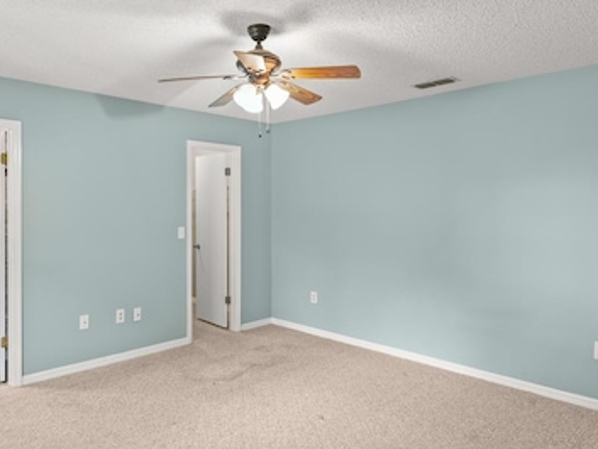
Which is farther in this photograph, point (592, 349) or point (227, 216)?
point (227, 216)

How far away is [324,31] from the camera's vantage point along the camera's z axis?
2846mm

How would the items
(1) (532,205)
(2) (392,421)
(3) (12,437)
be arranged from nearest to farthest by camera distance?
1. (3) (12,437)
2. (2) (392,421)
3. (1) (532,205)

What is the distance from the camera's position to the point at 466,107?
172 inches

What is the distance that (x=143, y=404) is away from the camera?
135 inches

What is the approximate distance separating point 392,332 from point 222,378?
174cm

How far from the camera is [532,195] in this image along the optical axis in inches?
160

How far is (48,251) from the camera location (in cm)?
383

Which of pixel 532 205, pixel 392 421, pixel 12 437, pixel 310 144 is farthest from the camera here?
pixel 310 144

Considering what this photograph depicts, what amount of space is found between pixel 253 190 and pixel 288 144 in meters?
0.66

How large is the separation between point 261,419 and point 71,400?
1391 mm

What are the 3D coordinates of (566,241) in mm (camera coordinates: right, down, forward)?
(1918, 116, 3926)

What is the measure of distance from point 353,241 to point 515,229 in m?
1.53

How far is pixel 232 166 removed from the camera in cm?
546

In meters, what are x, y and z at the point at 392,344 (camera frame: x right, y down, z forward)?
(0.85, 1.14, 4.91)

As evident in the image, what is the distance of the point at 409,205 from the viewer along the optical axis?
477 centimetres

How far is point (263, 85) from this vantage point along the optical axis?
280cm

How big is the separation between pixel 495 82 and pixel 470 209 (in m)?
1.04

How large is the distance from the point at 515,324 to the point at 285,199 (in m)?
2.64

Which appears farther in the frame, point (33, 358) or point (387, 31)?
point (33, 358)

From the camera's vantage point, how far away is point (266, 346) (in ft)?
16.3

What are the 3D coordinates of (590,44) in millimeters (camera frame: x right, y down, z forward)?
(1756, -1107, 3283)

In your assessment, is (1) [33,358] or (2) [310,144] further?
(2) [310,144]
